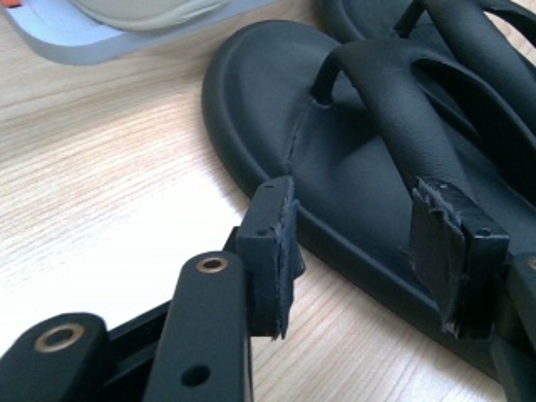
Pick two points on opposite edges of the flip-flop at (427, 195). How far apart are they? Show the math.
Real span: about 11.7 cm
Opposite edges: (359, 285), (502, 99)
Span in pixels = sqrt((502 - 359)^2 + (285 - 99)^2) = 235 px
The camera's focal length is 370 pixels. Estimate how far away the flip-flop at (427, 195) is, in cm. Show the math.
Depth = focal length * real span / span in pixels = 370 * 11.7 / 235 = 18.4 cm
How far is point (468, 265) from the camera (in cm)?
7.6
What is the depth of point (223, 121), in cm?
16.6
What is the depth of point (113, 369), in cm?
6.1
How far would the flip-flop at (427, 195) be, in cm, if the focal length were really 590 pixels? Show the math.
Depth = focal length * real span / span in pixels = 590 * 11.7 / 235 = 29.4 cm
